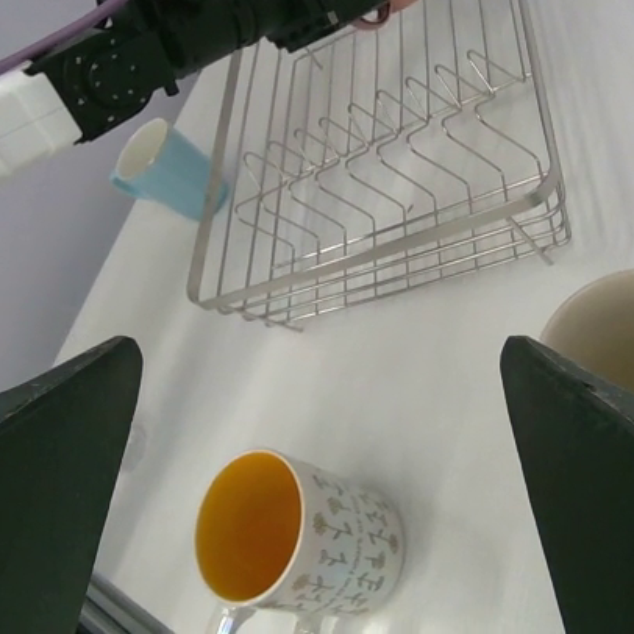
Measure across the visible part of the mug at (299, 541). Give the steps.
True span ≈ 13.7 cm
Edge pixels: (195, 541), (403, 541)
Span in the image = 403 − 195 = 208 px
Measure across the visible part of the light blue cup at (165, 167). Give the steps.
True span ≈ 8.1 cm
Edge pixels: (154, 200), (179, 133)
Span in the image = √((179 − 154)² + (200 − 133)²) = 72 px
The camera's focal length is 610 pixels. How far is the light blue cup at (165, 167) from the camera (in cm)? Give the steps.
Depth = focal length × true span ÷ span in the image = 610 × 8.1 ÷ 72 = 68.6 cm
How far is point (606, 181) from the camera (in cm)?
45.8
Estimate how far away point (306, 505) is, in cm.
34.1
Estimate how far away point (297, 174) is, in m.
0.677
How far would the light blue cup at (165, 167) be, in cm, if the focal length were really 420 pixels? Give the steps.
Depth = focal length × true span ÷ span in the image = 420 × 8.1 ÷ 72 = 47.2 cm
